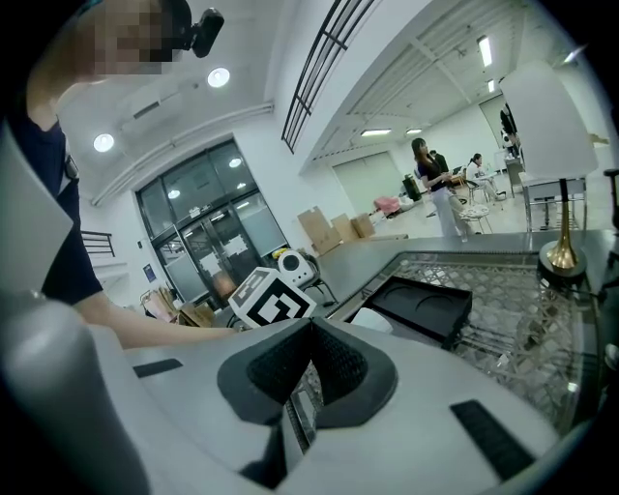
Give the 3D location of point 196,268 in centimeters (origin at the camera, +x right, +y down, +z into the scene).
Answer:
(-312.6, 59.1, 341.4)

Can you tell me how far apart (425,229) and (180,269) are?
6100mm

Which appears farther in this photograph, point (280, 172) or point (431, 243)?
point (280, 172)

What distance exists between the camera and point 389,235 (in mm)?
3165

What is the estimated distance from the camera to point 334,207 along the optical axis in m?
4.33

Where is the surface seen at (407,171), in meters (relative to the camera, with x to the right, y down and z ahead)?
(3.867, -3.007, 4.861)

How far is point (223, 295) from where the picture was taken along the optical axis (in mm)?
3636

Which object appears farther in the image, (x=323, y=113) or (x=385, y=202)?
(x=385, y=202)

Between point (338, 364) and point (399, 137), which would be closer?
point (338, 364)

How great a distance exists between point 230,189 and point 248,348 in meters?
4.56

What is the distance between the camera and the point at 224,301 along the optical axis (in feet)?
11.93

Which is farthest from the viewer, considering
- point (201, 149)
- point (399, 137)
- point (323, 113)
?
point (399, 137)

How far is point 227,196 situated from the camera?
11.999 ft

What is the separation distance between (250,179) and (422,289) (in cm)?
454.1

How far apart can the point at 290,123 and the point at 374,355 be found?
4.60m

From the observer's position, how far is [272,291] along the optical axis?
147 mm

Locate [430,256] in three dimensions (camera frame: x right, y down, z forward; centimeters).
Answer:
(42.1, 3.5, 43.0)

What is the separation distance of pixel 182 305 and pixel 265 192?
3386mm

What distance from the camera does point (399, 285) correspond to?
1.175 ft

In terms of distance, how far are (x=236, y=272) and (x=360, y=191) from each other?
181.34 inches

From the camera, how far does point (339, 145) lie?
379.4cm

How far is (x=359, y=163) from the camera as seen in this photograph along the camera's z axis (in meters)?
4.71

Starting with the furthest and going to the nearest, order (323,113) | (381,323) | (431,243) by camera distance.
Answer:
(323,113), (431,243), (381,323)
